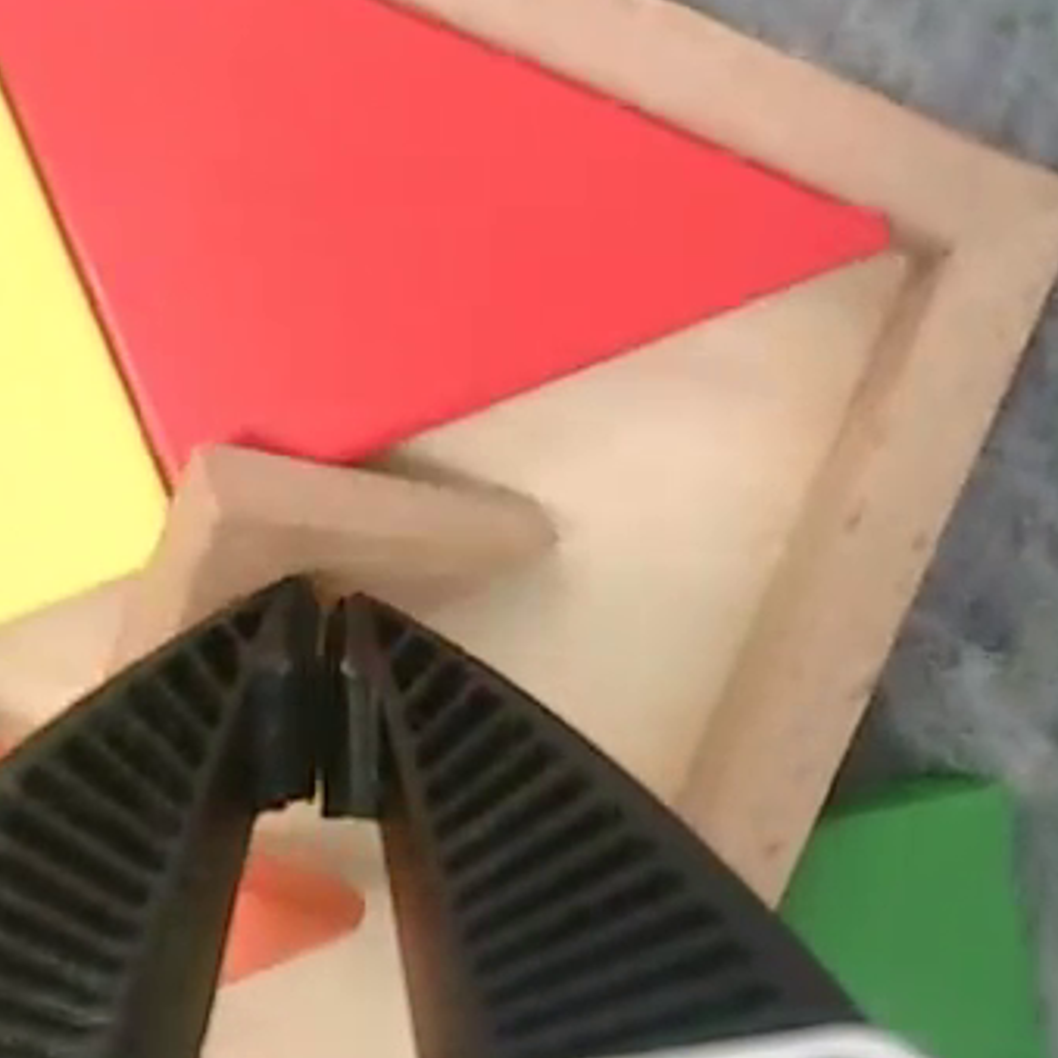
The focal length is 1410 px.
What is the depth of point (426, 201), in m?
0.131
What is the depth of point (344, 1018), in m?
0.144
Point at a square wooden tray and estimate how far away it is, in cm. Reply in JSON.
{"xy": [859, 388], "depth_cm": 13.9}
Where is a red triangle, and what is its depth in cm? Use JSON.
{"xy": [351, 226], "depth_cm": 13.1}
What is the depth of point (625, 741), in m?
0.142
